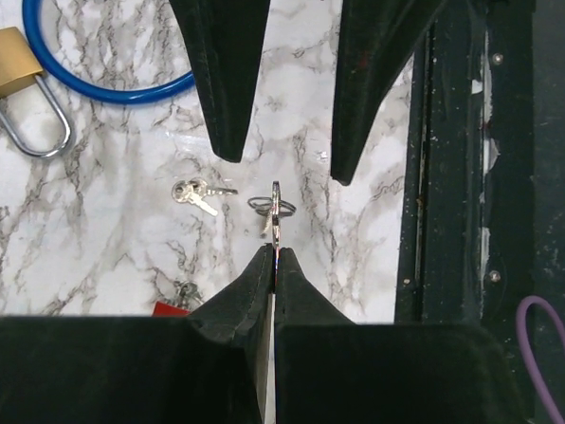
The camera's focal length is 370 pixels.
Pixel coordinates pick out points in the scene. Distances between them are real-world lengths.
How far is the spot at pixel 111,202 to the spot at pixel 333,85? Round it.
Around 9 inches.
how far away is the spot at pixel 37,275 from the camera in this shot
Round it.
Around 12 inches.
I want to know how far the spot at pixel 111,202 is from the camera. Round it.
Around 13 inches.
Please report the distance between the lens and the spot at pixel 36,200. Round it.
Around 12 inches.
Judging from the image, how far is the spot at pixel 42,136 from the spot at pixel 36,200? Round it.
Around 2 inches.
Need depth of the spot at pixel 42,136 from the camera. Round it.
Around 13 inches.
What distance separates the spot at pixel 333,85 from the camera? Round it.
Around 15 inches.
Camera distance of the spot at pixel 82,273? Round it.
Around 12 inches.
